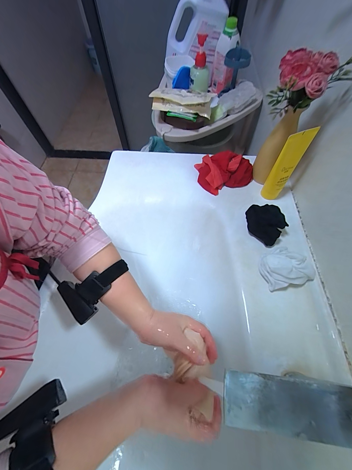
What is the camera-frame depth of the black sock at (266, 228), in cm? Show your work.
Opposite edges: (246, 210), (280, 236)
True size across the line of sight ≈ 8.5 cm
Apparent size = sqrt((280 - 246)^2 + (236 - 210)^2) = 43 px
Focal length ≈ 200 px
Depth = focal length * true size / apparent size = 200 * 8.5 / 43 = 39.5 cm
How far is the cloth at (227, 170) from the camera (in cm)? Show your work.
Opposite edges: (194, 167), (252, 167)
True size across the line of sight ≈ 13.8 cm
Apparent size = 252 - 194 = 58 px
Depth = focal length * true size / apparent size = 200 * 13.8 / 58 = 47.6 cm
